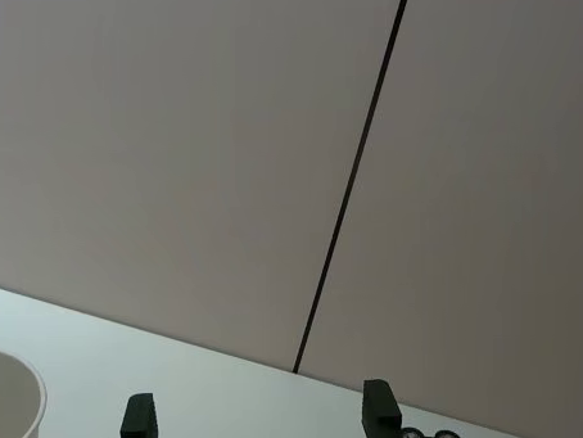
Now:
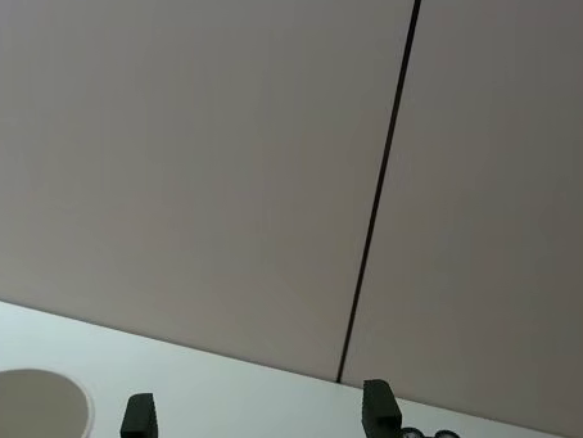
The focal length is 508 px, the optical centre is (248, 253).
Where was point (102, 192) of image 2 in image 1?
[60, 163]
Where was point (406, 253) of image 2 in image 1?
[372, 248]
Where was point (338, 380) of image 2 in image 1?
[295, 371]
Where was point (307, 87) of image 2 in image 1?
[287, 71]
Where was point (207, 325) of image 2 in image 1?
[164, 309]
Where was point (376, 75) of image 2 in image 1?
[358, 64]
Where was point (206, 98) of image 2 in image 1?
[180, 72]
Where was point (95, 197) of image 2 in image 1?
[53, 168]
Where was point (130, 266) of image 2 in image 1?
[86, 244]
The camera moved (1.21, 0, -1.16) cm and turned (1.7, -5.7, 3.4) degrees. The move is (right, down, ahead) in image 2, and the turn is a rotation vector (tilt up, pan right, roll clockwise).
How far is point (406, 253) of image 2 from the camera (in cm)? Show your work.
Match in image 1: (372, 248)
Lens distortion: small
With the camera's turn undone = (372, 248) rotated by (-1.7, 5.7, -3.4) degrees = (427, 254)
Disparity in x = 427 - 406 = 21 px
Pixels from centre = 427 - 248 = 179 px
Depth = (focal length · move right - pixels from centre · move ahead) / disparity = (508 · 1.21 - 179 · (-1.16)) / 21 = (614.68 - (-207.64)) / 21 = 822.32 / 21 = 39.2 cm
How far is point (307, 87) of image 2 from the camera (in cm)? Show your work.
Match in image 1: (287, 71)
Lens distortion: small
With the camera's turn undone = (287, 71) rotated by (-1.7, 5.7, -3.4) degrees = (327, 82)
Disparity in x = 327 - 307 = 20 px
Pixels from centre = 327 - 248 = 79 px
Depth = (focal length · move right - pixels from centre · move ahead) / disparity = (508 · 1.21 - 79 · (-1.16)) / 20 = (614.68 - (-91.64)) / 20 = 706.32 / 20 = 35.3 cm
